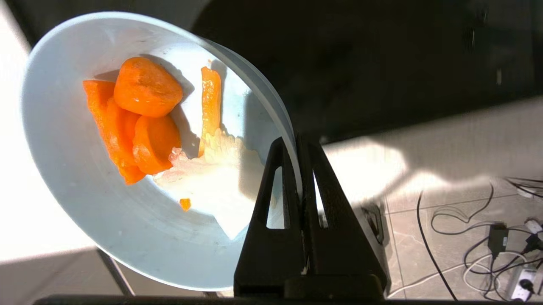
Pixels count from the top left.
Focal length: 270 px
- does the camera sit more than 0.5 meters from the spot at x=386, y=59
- no
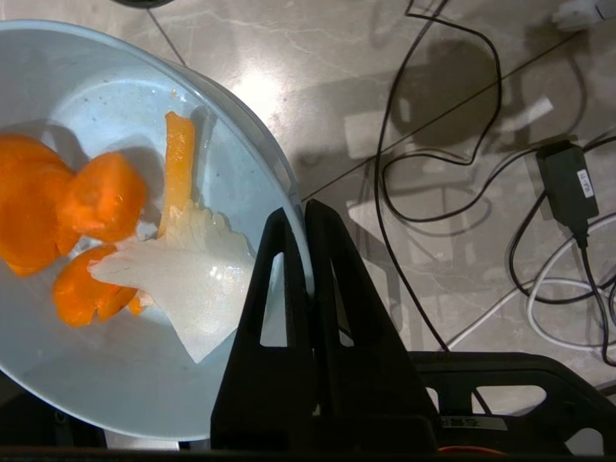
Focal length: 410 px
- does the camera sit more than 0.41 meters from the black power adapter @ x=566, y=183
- yes
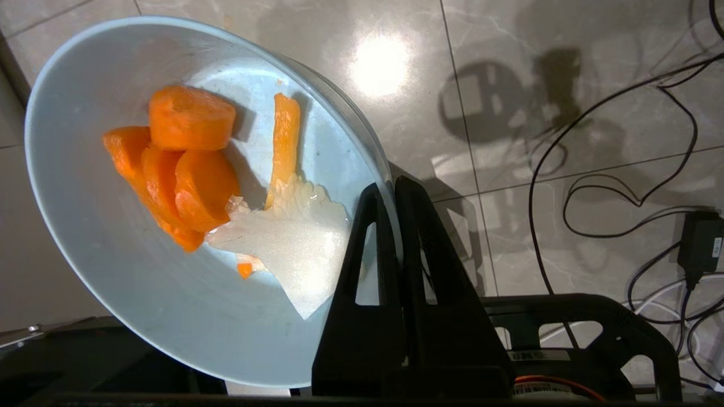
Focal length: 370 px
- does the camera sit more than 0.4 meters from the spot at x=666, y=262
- yes
